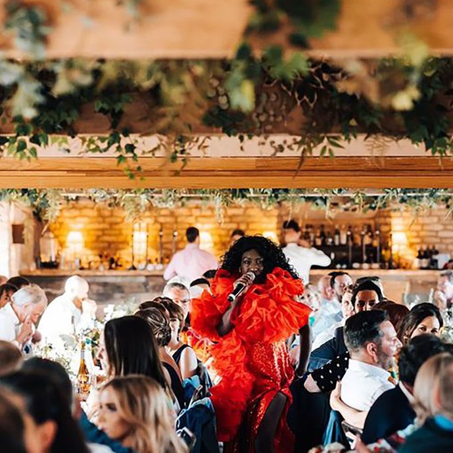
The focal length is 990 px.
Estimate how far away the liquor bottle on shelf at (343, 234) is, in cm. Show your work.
Edge pixels: (343, 226), (343, 245)
True size ≈ 28.6 cm
Size in the image = 245 − 226 = 19 px
Distance from the camera = focal length × true size / size in the image = 990 × 28.6 / 19 = 1490.2 cm
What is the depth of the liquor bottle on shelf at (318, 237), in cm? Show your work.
Edge pixels: (318, 229), (318, 247)
True size ≈ 27.8 cm
Size in the image = 247 − 229 = 18 px
Distance from the camera = focal length × true size / size in the image = 990 × 27.8 / 18 = 1529.0 cm
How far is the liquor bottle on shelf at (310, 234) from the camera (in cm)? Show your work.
Edge pixels: (309, 224), (310, 246)
True size ≈ 33.6 cm
Size in the image = √((310 − 309)² + (246 − 224)²) = 22 px
Distance from the camera = focal length × true size / size in the image = 990 × 33.6 / 22 = 1512.0 cm
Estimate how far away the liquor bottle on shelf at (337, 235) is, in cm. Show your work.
Edge pixels: (336, 228), (336, 245)
True size ≈ 26.0 cm
Size in the image = 245 − 228 = 17 px
Distance from the camera = focal length × true size / size in the image = 990 × 26.0 / 17 = 1514.1 cm
